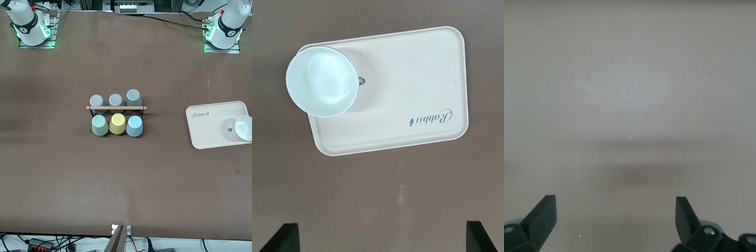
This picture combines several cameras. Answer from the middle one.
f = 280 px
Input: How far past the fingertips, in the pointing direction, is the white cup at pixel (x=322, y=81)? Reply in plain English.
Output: In the gripper's forward direction, the gap from the tips to the white cup at pixel (x=322, y=81) measures 35.4 centimetres.
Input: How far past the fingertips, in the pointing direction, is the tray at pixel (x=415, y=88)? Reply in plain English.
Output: In the gripper's forward direction, the gap from the tips to the tray at pixel (x=415, y=88) measures 38.5 centimetres.
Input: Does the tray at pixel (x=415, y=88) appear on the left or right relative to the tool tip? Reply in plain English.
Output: With respect to the fingers, the tray at pixel (x=415, y=88) is located on the right.
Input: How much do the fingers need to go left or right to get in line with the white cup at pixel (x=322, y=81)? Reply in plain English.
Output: To be in line with the white cup at pixel (x=322, y=81), the fingertips should slide 13.3 centimetres to the left.
